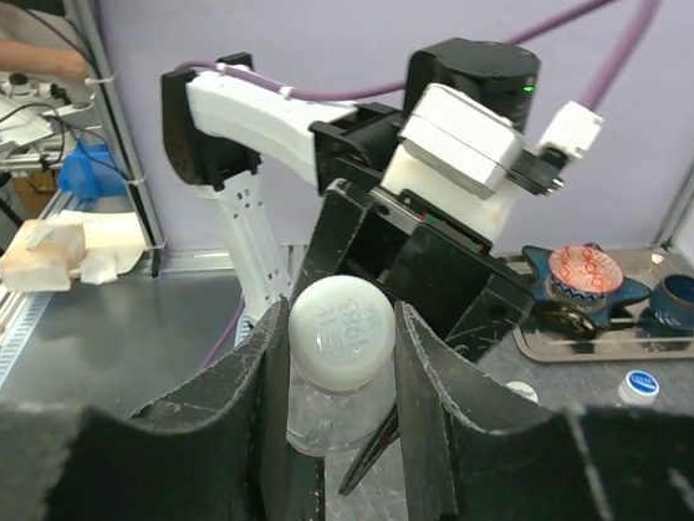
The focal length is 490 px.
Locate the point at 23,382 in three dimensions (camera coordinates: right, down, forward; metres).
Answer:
(-0.485, 0.182, 0.728)

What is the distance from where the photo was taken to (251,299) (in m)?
0.600

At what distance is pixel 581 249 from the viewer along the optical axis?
2.792ft

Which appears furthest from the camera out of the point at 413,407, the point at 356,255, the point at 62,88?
the point at 62,88

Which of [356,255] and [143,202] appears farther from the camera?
[143,202]

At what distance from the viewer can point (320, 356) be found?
15.1 centimetres

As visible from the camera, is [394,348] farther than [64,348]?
No

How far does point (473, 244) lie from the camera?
0.216 metres

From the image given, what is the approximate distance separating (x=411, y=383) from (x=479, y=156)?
9.9cm

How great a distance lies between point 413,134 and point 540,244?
0.895 metres

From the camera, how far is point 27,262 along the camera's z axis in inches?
30.98

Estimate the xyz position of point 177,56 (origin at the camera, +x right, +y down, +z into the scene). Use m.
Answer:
(-0.254, -0.306, 0.720)

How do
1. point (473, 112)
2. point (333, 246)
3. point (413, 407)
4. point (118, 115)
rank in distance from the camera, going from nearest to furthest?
point (413, 407), point (473, 112), point (333, 246), point (118, 115)

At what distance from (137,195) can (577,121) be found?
0.802 metres

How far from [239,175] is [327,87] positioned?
1.021 feet

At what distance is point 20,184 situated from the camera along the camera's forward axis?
61.78 inches

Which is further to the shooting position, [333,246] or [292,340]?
[333,246]

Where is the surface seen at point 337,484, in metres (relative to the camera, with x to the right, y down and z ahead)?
(-0.011, 0.279, 0.610)

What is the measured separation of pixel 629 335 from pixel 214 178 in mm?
691

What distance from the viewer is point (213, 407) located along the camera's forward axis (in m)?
0.078

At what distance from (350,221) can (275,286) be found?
38.9 centimetres

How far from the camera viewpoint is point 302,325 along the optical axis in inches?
5.94

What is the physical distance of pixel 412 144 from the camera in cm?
18.8
